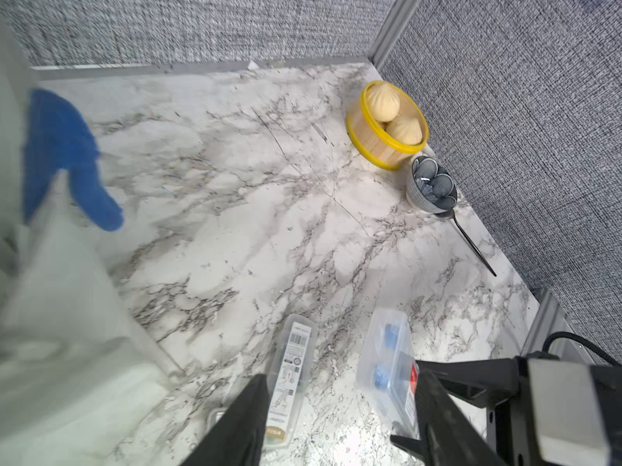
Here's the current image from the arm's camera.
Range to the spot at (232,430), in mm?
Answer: The camera is 68 mm from the spot at (232,430).
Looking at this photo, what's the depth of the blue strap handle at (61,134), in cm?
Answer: That's 11.2 cm.
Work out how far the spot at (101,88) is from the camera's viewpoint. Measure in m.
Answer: The spot at (101,88) sits about 0.356 m away.
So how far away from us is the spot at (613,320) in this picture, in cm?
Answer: I'd estimate 51.1 cm.
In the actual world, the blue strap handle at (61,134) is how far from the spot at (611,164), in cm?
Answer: It's about 74.4 cm.
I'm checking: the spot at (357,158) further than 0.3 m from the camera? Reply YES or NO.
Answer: YES
